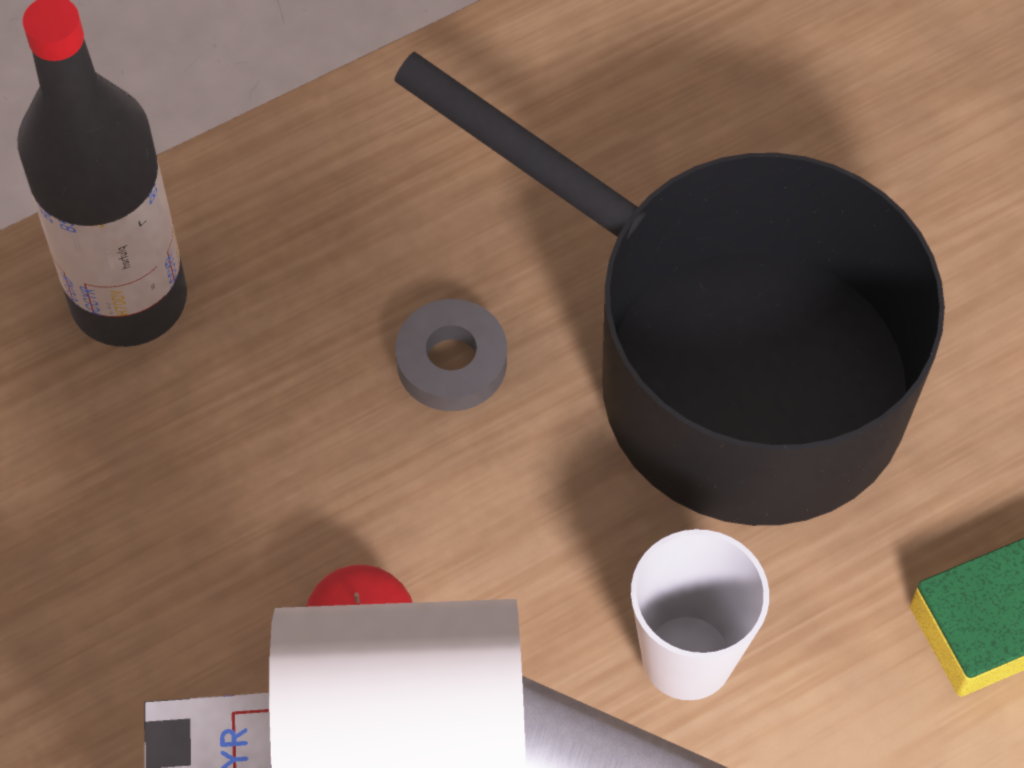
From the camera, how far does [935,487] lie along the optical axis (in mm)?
1499

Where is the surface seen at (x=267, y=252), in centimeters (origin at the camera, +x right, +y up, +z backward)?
(-15.8, 8.5, -157.2)

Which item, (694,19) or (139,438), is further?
(694,19)

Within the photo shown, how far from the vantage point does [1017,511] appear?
149.2 cm

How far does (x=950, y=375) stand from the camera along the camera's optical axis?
5.034ft

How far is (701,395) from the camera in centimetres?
152.2

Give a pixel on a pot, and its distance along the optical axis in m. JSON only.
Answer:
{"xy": [744, 319], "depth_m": 1.547}

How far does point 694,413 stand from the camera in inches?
59.71

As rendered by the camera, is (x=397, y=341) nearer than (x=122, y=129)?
No

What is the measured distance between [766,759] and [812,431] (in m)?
0.215

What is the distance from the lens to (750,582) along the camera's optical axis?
1.379 meters

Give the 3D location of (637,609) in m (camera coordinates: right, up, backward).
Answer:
(0.070, -0.126, -1.352)

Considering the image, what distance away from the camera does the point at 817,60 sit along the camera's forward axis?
5.388ft

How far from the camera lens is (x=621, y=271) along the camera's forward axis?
1481 mm

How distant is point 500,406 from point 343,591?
0.184 metres

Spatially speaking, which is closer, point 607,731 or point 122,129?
point 607,731

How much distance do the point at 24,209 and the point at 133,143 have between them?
1028 mm

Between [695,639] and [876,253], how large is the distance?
10.53 inches
